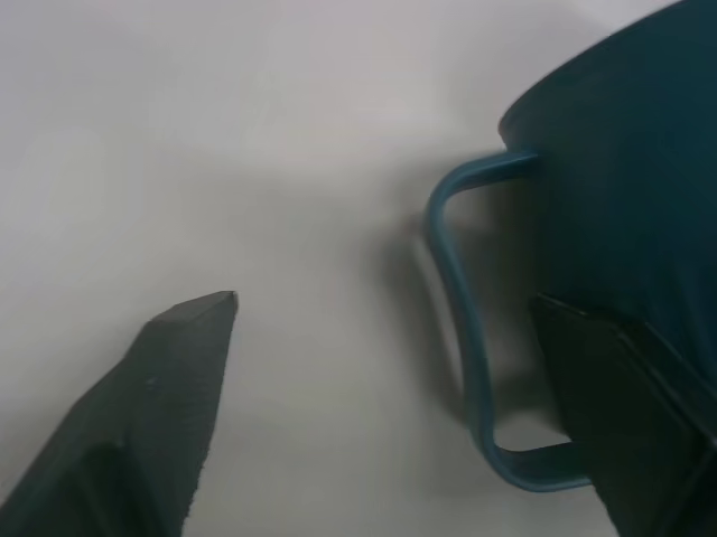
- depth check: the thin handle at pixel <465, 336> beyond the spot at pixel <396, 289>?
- No.
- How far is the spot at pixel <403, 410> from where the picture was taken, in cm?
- Maybe 10.7 centimetres.
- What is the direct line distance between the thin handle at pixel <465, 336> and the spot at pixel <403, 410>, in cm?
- approx 2.8 centimetres
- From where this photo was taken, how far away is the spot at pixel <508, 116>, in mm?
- The spot at pixel <508, 116> sits about 103 millimetres away.
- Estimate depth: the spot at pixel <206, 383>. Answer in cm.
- Looks like 7.9 centimetres.
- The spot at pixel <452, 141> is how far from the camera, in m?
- That's 0.121 metres.
